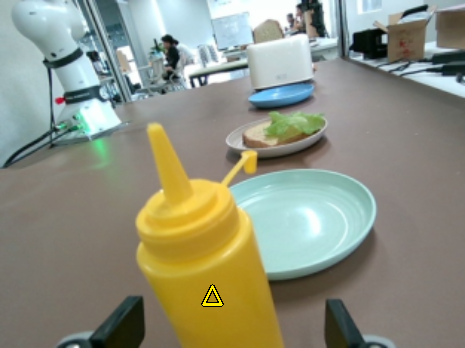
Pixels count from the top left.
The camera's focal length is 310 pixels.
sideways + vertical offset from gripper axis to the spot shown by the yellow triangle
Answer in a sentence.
The horizontal and vertical correction to target the spot shown by the yellow triangle is 0.6 cm to the left and 2.9 cm up.
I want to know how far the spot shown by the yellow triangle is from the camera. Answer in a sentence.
Looking through the camera, the spot shown by the yellow triangle is about 10.9 cm away.
